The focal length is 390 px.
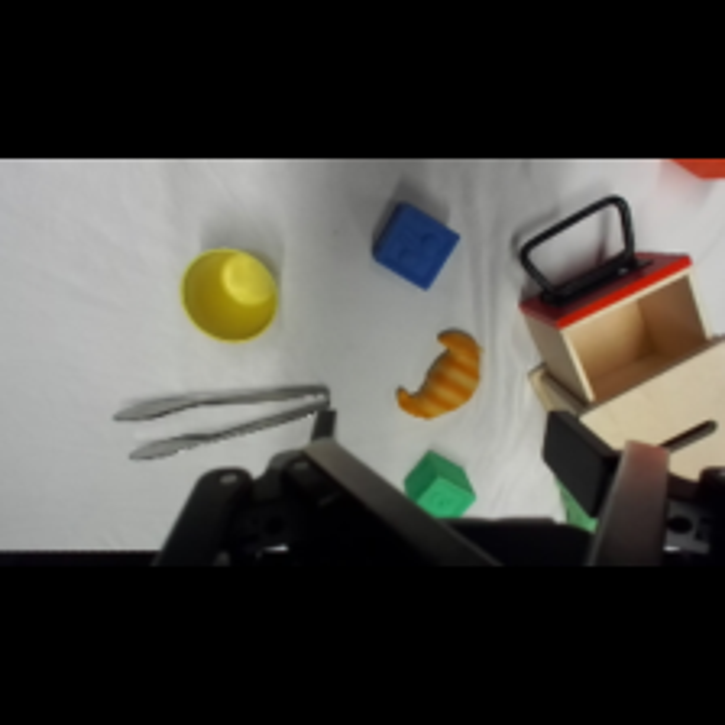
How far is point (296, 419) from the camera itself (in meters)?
0.452

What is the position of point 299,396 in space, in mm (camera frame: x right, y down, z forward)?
(-74, 33, 449)

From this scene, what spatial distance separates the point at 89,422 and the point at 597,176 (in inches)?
23.98

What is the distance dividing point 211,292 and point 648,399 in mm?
425

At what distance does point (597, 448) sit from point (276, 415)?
1.272 ft

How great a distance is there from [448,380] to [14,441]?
0.512 metres

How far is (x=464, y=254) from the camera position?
404 millimetres

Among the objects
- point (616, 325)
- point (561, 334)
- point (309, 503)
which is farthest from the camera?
point (616, 325)

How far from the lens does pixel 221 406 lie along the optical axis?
458mm

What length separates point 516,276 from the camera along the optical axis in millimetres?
415

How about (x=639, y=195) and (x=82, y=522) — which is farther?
(x=82, y=522)

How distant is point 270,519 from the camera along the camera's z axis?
0.103m

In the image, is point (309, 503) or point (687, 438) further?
point (687, 438)

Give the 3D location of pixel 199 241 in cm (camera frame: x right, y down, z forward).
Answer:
(-16.4, -12.6, 38.9)

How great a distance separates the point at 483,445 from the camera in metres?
0.493

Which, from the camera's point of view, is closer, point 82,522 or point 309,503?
point 309,503

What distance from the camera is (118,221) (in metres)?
0.379

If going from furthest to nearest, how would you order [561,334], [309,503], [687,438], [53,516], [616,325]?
[53,516] > [616,325] > [687,438] > [561,334] > [309,503]

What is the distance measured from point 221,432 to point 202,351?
0.104 m

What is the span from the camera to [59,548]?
20.68 inches

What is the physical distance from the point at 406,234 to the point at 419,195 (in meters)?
0.062

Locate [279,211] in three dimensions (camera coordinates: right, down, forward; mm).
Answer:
(-82, -152, 382)

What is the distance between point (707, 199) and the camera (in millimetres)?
396
